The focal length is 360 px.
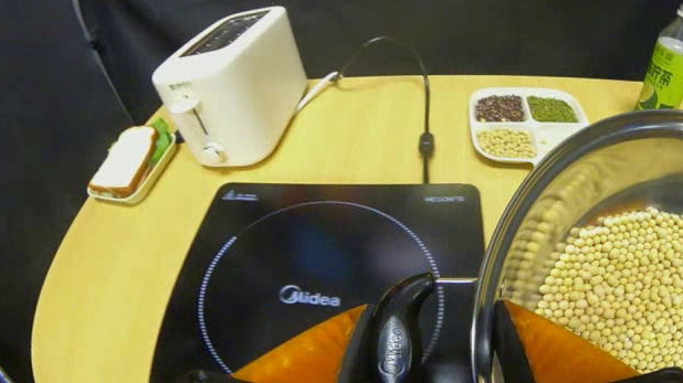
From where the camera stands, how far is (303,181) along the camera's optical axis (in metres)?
0.417

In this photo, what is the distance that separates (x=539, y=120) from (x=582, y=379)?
0.401 meters

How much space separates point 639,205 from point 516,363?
17.1 cm

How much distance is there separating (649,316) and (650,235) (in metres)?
0.063

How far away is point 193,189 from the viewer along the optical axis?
44.6cm

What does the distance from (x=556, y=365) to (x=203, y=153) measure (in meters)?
0.434

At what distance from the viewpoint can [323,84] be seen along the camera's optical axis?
54.3 centimetres

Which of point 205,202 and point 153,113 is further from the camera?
point 153,113

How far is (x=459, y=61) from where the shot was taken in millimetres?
572

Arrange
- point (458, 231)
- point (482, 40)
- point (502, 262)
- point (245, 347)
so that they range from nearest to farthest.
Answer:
point (502, 262) → point (245, 347) → point (458, 231) → point (482, 40)

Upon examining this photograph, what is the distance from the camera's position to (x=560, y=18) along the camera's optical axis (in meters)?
0.451

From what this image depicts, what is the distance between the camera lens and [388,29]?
0.554 metres

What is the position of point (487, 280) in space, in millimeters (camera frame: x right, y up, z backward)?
(56, -42, -128)

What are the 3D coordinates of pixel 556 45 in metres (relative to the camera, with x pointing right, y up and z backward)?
(0.369, 0.298, -0.493)

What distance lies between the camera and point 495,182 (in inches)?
13.83

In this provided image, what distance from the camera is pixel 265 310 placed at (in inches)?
10.14

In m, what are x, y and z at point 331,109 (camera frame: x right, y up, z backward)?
(-0.019, 0.134, -0.509)

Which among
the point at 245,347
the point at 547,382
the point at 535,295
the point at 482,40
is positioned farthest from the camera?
the point at 482,40

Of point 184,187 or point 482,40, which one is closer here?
point 184,187

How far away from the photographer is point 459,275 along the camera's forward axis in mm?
245

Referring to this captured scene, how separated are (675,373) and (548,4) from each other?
62.4 cm

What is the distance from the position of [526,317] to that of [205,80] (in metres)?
0.370
